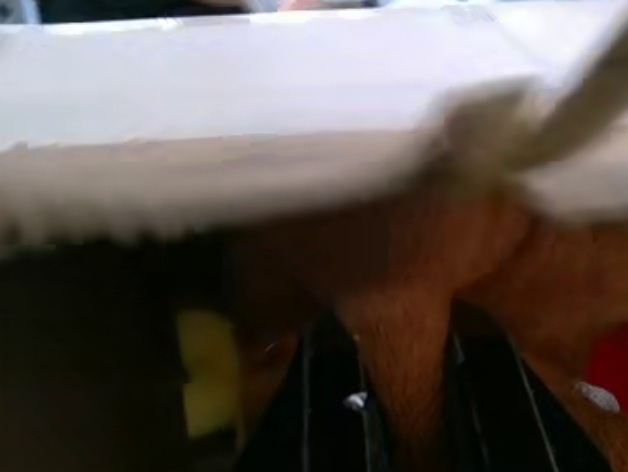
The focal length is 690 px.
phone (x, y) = not in this picture
